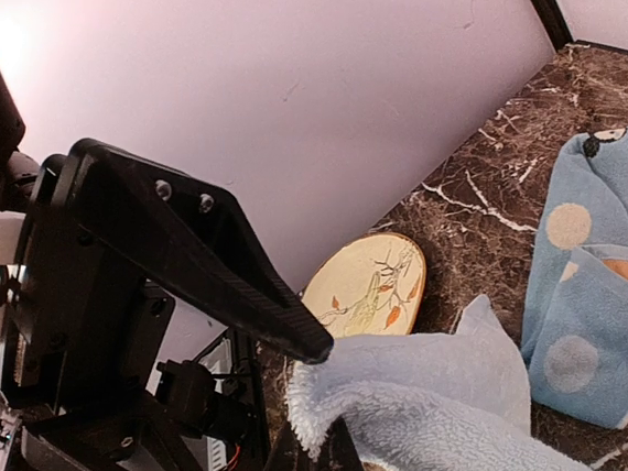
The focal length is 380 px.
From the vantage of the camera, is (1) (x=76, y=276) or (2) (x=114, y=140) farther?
(2) (x=114, y=140)

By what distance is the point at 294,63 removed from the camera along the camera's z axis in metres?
0.458

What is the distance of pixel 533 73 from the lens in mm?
524

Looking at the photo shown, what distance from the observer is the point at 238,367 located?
0.557 metres

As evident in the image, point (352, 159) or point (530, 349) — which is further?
point (352, 159)

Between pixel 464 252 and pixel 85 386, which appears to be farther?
pixel 464 252

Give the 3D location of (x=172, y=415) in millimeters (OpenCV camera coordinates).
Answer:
(-158, 201, 369)

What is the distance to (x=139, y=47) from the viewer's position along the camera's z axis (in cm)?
40.5

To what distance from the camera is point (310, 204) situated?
0.563 meters

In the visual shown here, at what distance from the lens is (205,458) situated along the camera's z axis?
0.480 metres

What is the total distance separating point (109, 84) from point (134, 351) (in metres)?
0.423

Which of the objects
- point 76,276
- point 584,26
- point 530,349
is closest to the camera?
point 76,276

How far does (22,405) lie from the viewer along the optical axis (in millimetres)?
104

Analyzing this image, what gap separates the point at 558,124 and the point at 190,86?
0.472 m

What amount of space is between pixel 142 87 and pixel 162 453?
447 mm

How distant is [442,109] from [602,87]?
0.796ft

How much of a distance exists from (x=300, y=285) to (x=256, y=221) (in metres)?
0.143

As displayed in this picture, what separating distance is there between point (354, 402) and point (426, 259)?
1.225 feet

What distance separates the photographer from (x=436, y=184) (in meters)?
0.500

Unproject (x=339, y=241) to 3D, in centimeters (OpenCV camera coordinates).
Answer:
(4.2, 1.0, 60.6)

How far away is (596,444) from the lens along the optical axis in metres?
0.195

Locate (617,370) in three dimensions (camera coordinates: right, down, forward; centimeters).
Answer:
(22.2, 9.7, 20.2)

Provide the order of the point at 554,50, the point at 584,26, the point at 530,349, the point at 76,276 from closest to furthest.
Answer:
the point at 76,276 → the point at 530,349 → the point at 584,26 → the point at 554,50
